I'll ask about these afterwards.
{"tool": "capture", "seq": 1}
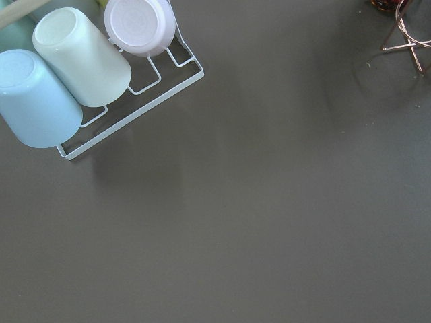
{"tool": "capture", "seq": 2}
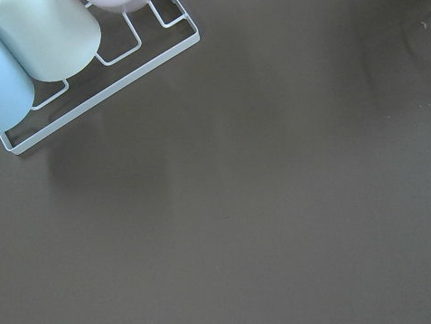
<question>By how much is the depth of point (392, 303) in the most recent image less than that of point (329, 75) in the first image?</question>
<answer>70 mm</answer>
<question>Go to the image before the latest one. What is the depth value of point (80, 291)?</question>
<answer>about 390 mm</answer>
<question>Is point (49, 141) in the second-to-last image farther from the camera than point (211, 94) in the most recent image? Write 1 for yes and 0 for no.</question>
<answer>0</answer>
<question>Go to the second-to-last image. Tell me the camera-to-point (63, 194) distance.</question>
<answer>about 426 mm</answer>
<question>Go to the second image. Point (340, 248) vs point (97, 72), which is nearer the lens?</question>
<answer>point (340, 248)</answer>
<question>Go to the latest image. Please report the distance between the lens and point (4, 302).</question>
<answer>about 395 mm</answer>
